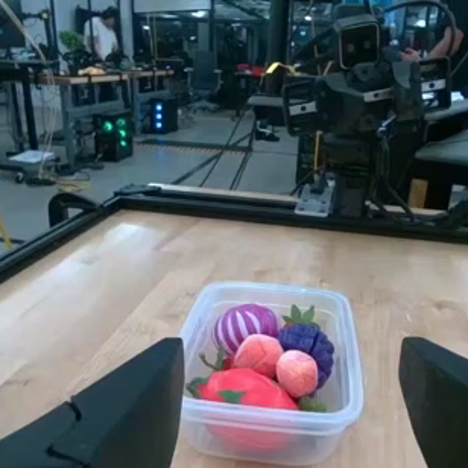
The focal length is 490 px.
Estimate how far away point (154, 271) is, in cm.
56.7
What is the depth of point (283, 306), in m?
0.42
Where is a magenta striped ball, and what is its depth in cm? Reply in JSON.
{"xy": [249, 319], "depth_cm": 37.8}
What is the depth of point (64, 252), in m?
0.60
